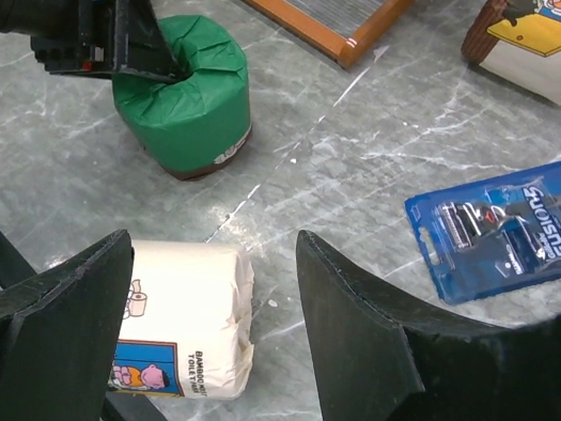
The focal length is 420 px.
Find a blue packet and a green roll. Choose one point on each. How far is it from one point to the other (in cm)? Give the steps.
Blue packet: at (488, 234), depth ≈ 37.3 cm
Green roll: at (191, 124), depth ≈ 33.5 cm
Offset across the image ≈ 27.8 cm
Depth offset = 37.3 - 33.5 = 3.8 cm
Straight-line distance = sqrt(offset across the image^2 + depth offset^2) = sqrt(27.8^2 + 3.8^2) = 28.1 cm
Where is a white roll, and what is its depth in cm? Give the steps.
Pixel: (184, 345)
Edge pixels: (178, 396), (193, 243)
Apparent size = sqrt((193 - 178)^2 + (396 - 243)^2) = 154 px
Physical size ≈ 10.8 cm
Distance = focal length * physical size / apparent size = 420 * 10.8 / 154 = 29.5 cm
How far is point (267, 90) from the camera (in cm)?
45.9
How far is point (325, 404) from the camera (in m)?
0.103
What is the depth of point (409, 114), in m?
0.433
